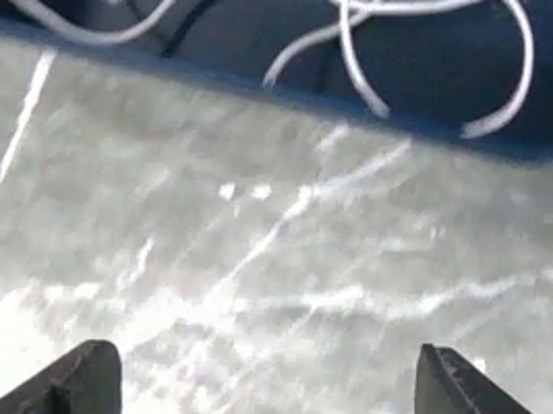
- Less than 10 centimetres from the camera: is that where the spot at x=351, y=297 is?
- no
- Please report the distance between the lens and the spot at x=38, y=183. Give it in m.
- 0.289 metres
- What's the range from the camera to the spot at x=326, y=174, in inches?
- 10.7 inches
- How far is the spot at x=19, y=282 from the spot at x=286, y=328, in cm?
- 8.8 centimetres
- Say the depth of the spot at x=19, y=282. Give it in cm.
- 29.1 centimetres
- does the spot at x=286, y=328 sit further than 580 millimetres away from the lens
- no
